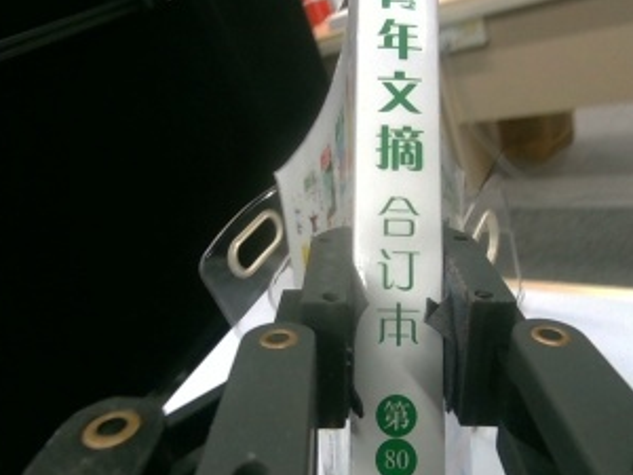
What is the Euclidean distance between the spot at pixel <298, 83> and the spot at pixel <11, 338>? In feet, please.
roughly 3.3 feet
Depth estimate for the spot at pixel <11, 338>, please. In feet, please.
roughly 3.6 feet
What's the range from the camera to the spot at pixel <28, 182>? In feet, please.
roughly 3.6 feet
